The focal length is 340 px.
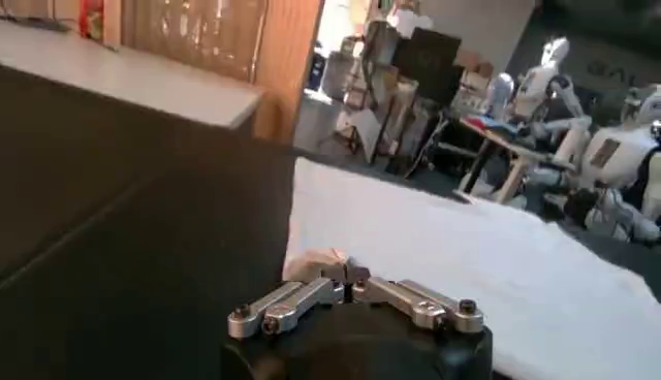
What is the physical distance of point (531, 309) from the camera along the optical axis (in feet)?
1.419

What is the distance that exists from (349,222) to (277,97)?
0.854 metres

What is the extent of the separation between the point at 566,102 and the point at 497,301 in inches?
114.91

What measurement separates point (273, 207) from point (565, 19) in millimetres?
9062

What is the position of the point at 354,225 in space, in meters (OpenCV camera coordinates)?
(0.035, 0.046, 0.501)

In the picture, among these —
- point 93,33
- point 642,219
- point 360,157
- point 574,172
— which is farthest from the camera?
point 360,157

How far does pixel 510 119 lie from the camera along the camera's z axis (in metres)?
3.007

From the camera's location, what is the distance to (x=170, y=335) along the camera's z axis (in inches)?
10.24

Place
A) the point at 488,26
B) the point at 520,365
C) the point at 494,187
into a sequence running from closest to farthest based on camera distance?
the point at 520,365, the point at 494,187, the point at 488,26

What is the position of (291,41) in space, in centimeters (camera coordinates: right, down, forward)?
(-13.1, -51.0, 113.7)

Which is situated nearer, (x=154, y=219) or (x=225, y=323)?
(x=225, y=323)

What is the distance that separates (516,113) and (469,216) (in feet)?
9.006

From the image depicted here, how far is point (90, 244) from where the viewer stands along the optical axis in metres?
0.321

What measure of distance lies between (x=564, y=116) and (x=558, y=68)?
15.39 inches

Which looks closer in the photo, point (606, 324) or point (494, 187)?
point (606, 324)

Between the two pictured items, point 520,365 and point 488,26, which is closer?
point 520,365

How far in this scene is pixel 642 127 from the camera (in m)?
1.814

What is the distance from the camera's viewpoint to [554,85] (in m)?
2.701

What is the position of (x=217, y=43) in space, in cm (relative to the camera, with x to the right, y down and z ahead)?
(-44.6, -59.0, 133.0)

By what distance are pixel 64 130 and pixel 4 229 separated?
0.262 meters

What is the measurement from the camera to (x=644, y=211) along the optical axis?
170.7 cm

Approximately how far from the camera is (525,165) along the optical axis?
72.45 inches

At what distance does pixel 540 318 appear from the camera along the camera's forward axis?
0.419 m
